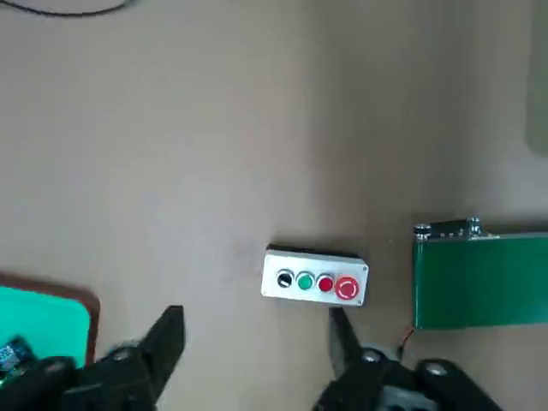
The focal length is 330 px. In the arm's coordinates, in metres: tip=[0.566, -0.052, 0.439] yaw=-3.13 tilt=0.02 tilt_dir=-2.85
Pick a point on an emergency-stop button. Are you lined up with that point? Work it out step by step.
Emergency-stop button: pixel (347, 287)
Spot straight below the gripper: (270, 208)
Offset right in the image ≈ 0.122 m
Offset up in the image ≈ -0.116 m
Image right, in the arm's axes = (cos(yaw), sin(yaw)) = (cos(-3.13), sin(-3.13)) = (-1.000, -0.012)
Image up, in the arm's axes = (-sin(yaw), cos(yaw)) = (0.012, -1.000)
Move = offset right × image right + offset up × image up = 0.122 × (-1.000, -0.012) + (-0.116) × (0.012, -1.000) = (-0.123, 0.115) m
Goal = tip + move = (0.566, -0.052) + (-0.123, 0.115) = (0.443, 0.063) m
Length of the move = √((-0.123)² + 0.115²) = 0.168 m
Lined up (within 0.02 m)? 0.168 ≥ 0.02, so no
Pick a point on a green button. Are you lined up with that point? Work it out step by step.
Green button: pixel (305, 282)
Spot straight below the gripper: (270, 208)
Offset right in the image ≈ 0.056 m
Offset up in the image ≈ -0.112 m
Image right, in the arm's axes = (cos(yaw), sin(yaw)) = (cos(-3.13), sin(-3.13)) = (-1.000, -0.012)
Image up, in the arm's axes = (-sin(yaw), cos(yaw)) = (0.012, -1.000)
Move = offset right × image right + offset up × image up = 0.056 × (-1.000, -0.012) + (-0.112) × (0.012, -1.000) = (-0.057, 0.111) m
Goal = tip + move = (0.566, -0.052) + (-0.057, 0.111) = (0.509, 0.059) m
Length of the move = √((-0.057)² + 0.111²) = 0.125 m
Lined up (within 0.02 m)? 0.125 ≥ 0.02, so no
